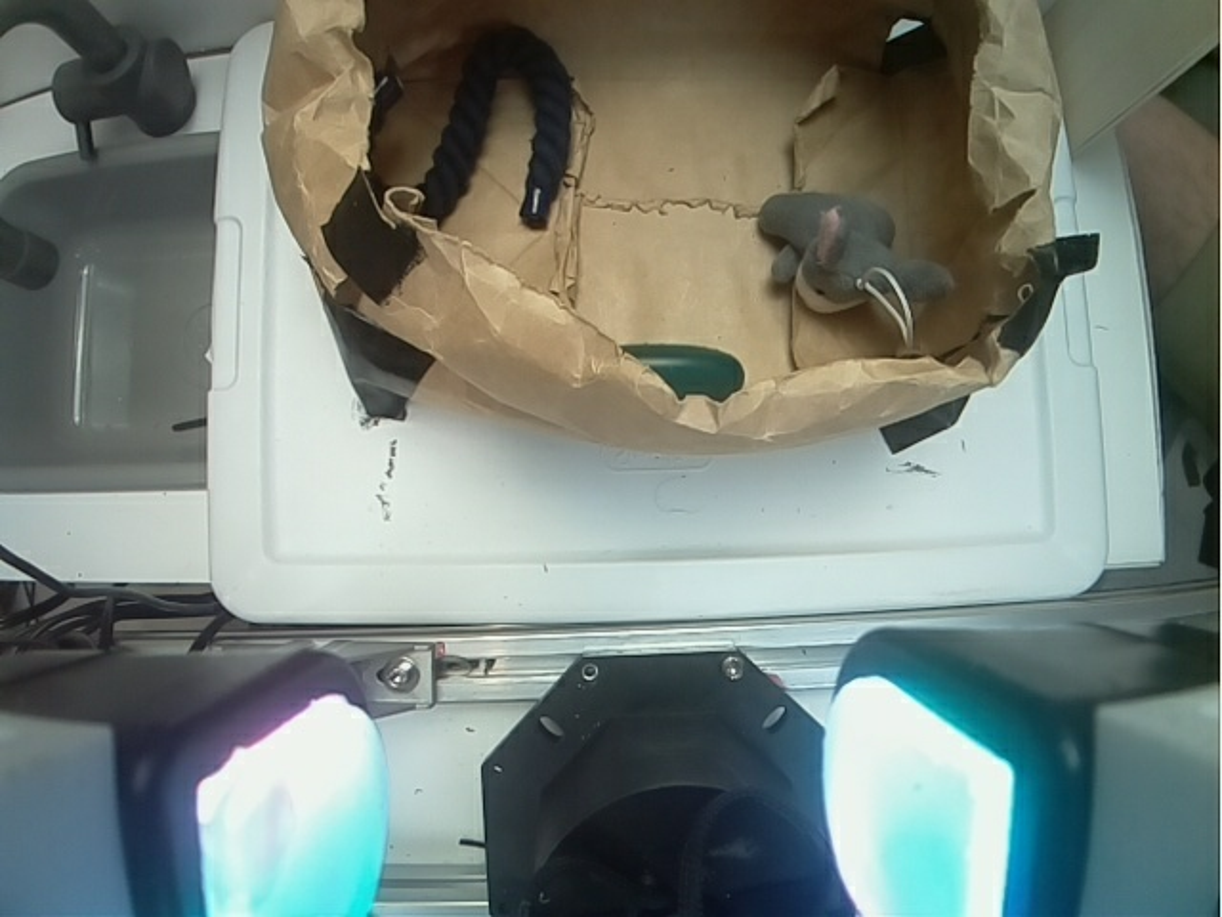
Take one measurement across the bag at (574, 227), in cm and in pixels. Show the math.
Real span ≈ 21.8 cm
Edges: (291, 227), (1053, 227)
Span in the image = 1053 - 291 = 762 px
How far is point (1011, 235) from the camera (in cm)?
17.4
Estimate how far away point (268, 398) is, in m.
0.284
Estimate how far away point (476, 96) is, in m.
0.268
